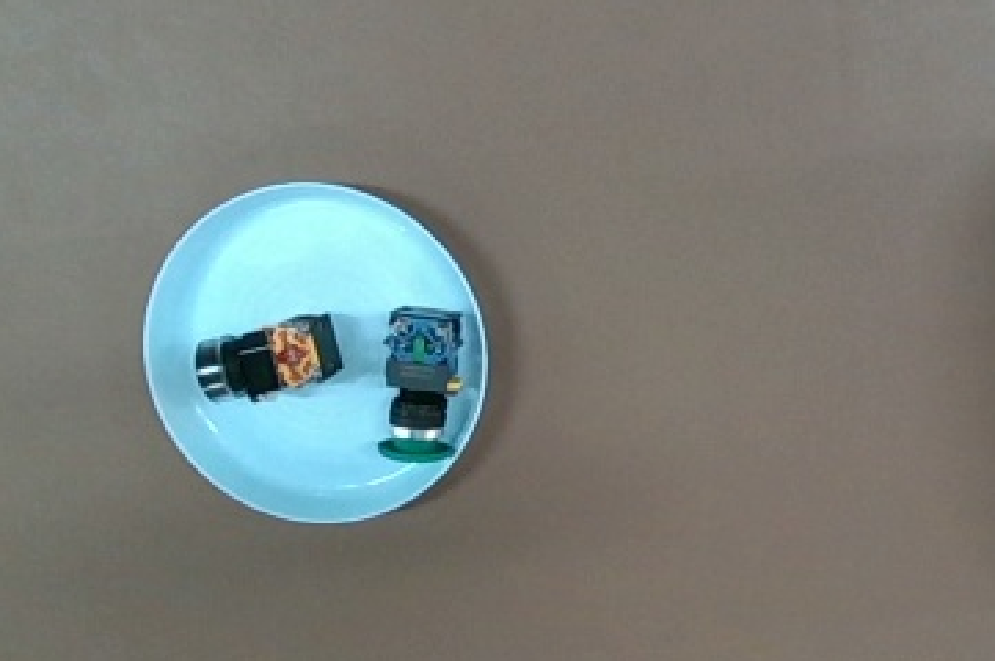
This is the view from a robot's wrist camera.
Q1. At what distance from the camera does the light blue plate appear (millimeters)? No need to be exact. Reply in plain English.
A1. 569 mm from the camera.

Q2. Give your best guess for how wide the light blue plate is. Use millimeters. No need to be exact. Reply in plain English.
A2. Approximately 184 mm.

